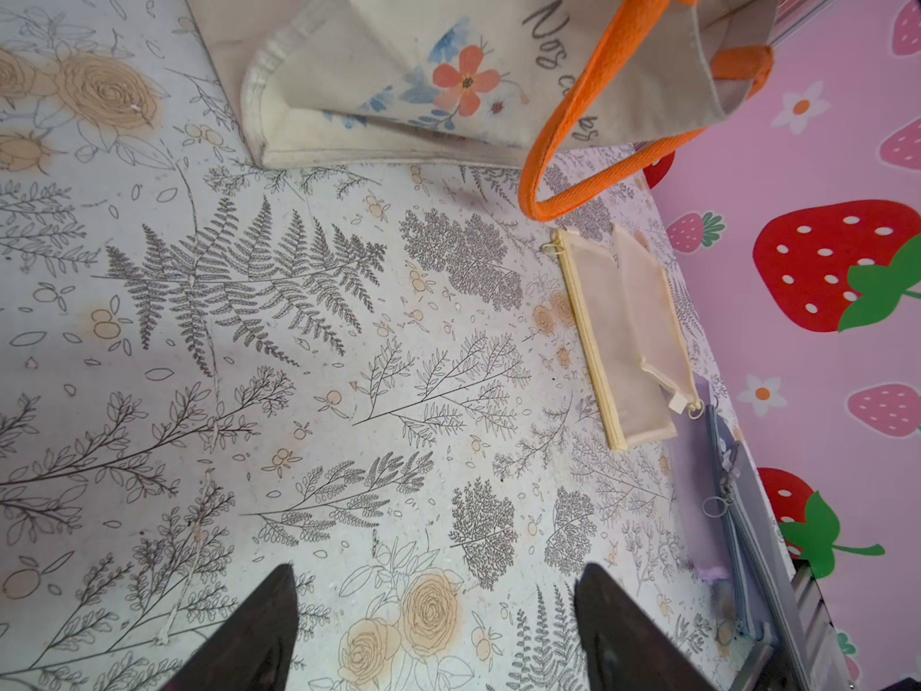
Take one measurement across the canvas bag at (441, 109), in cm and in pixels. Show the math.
Physical size ≈ 29.8 cm
Opposite edges: (233, 109), (734, 109)
Size in the image = 734 - 233 = 501 px
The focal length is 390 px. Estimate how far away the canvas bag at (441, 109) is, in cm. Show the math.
Depth = focal length × physical size / size in the image = 390 × 29.8 / 501 = 23.2 cm
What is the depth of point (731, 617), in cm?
40.0
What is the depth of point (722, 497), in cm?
41.0
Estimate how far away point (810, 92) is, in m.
0.557
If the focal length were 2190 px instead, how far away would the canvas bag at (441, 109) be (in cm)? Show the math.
Depth = focal length × physical size / size in the image = 2190 × 29.8 / 501 = 130.3 cm
